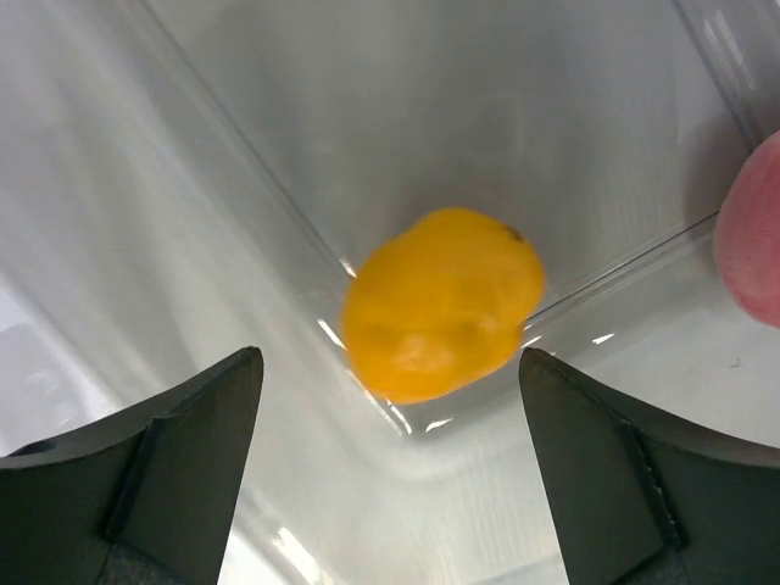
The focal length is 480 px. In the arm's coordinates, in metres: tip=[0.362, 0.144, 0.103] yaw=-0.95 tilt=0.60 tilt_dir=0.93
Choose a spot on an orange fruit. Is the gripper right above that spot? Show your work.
Orange fruit: pixel (440, 301)
Going straight down, the gripper lands at: (408, 323)
Error right in the image ≈ 0.011 m
Error up in the image ≈ 0.009 m
Image right, in the arm's axes = (cos(yaw), sin(yaw)) = (cos(-0.95), sin(-0.95)) = (0.582, -0.813)
Image up, in the arm's axes = (-sin(yaw), cos(yaw)) = (0.813, 0.582)
Move = error right × image right + error up × image up = 0.011 × (0.582, -0.813) + 0.009 × (0.813, 0.582) = (0.014, -0.004) m
New position = tip + move = (0.362, 0.144) + (0.014, -0.004) = (0.376, 0.140) m
Distance to move = √(0.014² + (-0.004)²) = 0.015 m
Lined up (within 0.02 m)? 0.015 < 0.02, so yes
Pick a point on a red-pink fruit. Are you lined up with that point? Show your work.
Red-pink fruit: pixel (748, 219)
Going straight down, the gripper lands at: (408, 323)
Error right in the image ≈ 0.115 m
Error up in the image ≈ 0.039 m
Image right, in the arm's axes = (cos(yaw), sin(yaw)) = (cos(-0.95), sin(-0.95)) = (0.582, -0.813)
Image up, in the arm's axes = (-sin(yaw), cos(yaw)) = (0.813, 0.582)
Move = error right × image right + error up × image up = 0.115 × (0.582, -0.813) + 0.039 × (0.813, 0.582) = (0.099, -0.071) m
New position = tip + move = (0.362, 0.144) + (0.099, -0.071) = (0.461, 0.073) m
Distance to move = √(0.099² + (-0.071)²) = 0.122 m
Lined up (within 0.02 m)? 0.122 ≥ 0.02, so no
